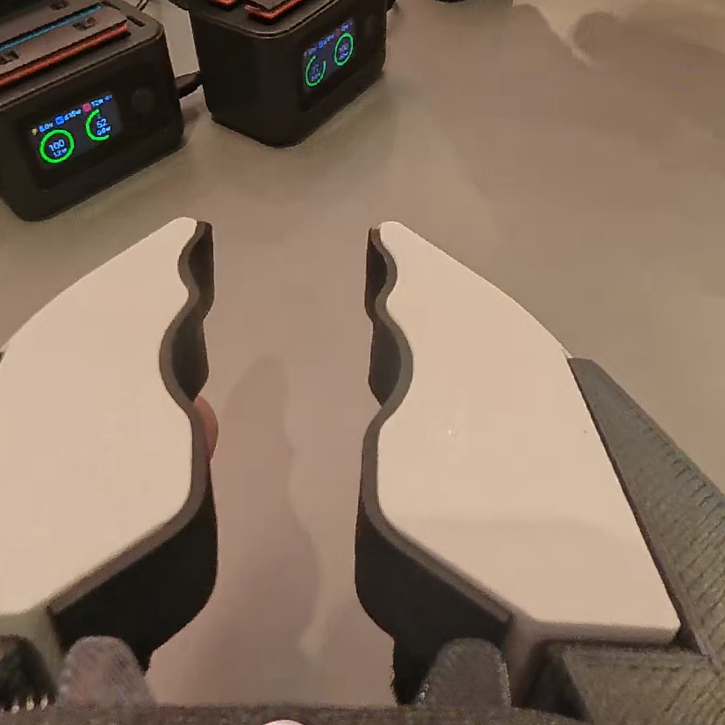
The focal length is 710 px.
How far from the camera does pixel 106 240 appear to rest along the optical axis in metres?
0.240

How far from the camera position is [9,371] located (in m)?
0.086

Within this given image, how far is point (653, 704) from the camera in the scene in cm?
6.3

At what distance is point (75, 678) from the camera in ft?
0.192

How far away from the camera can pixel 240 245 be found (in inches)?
9.42

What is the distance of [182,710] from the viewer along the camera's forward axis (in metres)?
0.055

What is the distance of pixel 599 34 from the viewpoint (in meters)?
0.318

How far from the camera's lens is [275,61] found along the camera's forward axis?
238mm

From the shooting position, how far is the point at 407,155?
0.876 feet
